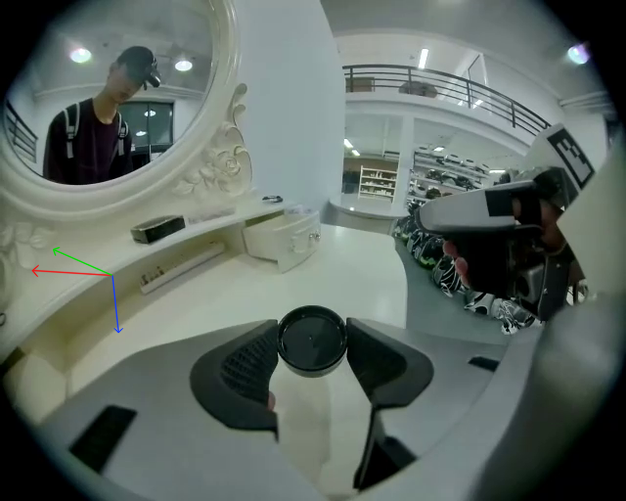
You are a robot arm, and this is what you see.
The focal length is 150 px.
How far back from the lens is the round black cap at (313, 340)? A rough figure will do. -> Roughly 9 cm
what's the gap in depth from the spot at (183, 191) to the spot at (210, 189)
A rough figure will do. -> Roughly 5 cm
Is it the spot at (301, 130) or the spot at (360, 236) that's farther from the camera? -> The spot at (301, 130)
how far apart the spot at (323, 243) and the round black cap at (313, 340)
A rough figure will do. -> Roughly 30 cm
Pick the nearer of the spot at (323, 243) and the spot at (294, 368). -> The spot at (294, 368)
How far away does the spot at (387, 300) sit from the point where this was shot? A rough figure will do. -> Roughly 20 cm
